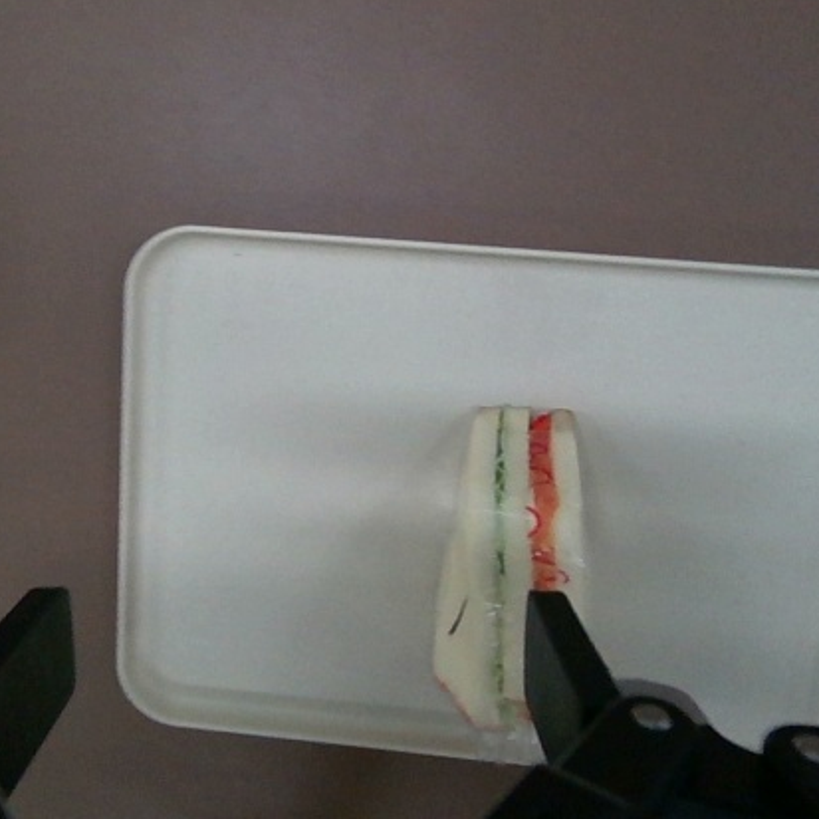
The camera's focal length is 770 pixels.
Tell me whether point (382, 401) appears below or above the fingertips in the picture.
above

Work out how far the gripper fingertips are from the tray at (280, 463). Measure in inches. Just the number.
9.1

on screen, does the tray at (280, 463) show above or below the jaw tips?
above

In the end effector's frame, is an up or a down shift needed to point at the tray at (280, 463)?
down

